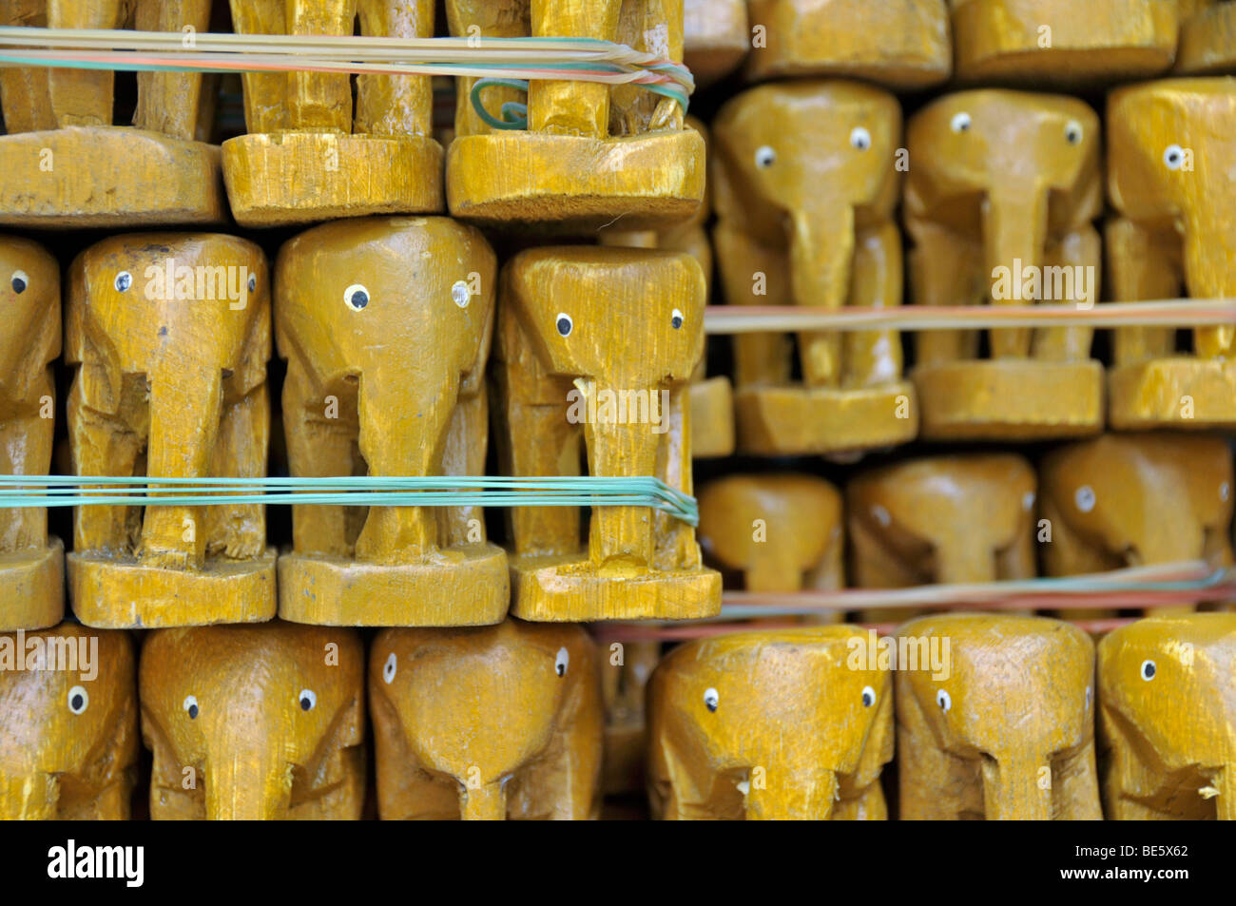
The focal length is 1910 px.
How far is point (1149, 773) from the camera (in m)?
0.505
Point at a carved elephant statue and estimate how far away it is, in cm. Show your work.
Pixel: (386, 418)
Edge pixels: (382, 218), (394, 622)
Size in pixels = sqrt((394 - 382)^2 + (622 - 218)^2) = 404 px
True size: about 10.0 cm
Distance from the camera = focal length * true size / size in pixels = 1910 * 10.0 / 404 = 47.3 cm
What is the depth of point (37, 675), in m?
0.478
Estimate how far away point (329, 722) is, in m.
0.491
